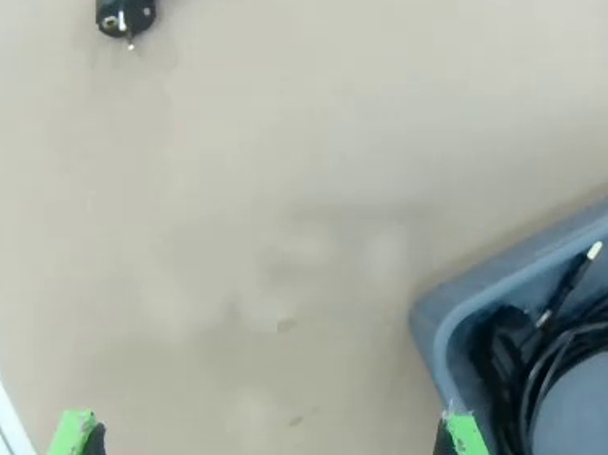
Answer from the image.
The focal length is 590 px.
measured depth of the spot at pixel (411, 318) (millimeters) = 335
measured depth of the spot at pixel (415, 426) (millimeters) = 345
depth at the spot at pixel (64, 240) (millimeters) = 351
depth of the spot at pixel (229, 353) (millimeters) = 348
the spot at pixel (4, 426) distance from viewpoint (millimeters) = 348
